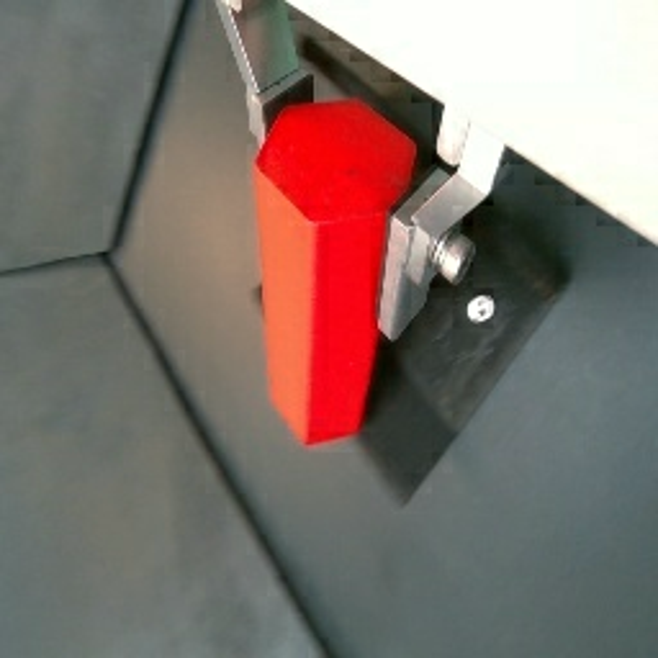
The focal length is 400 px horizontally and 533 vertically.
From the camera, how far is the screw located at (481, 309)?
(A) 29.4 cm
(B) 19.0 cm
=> (B)
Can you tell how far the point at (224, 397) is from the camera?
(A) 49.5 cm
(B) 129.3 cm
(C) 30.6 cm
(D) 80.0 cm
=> (C)
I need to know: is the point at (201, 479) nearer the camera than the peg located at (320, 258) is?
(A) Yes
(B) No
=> (B)
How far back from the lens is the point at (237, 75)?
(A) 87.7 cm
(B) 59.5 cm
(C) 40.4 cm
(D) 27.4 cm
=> (D)
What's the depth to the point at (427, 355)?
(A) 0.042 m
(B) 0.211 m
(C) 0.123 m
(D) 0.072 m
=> (B)
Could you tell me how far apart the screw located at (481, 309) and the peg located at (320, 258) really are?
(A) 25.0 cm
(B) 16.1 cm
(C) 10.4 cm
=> (C)
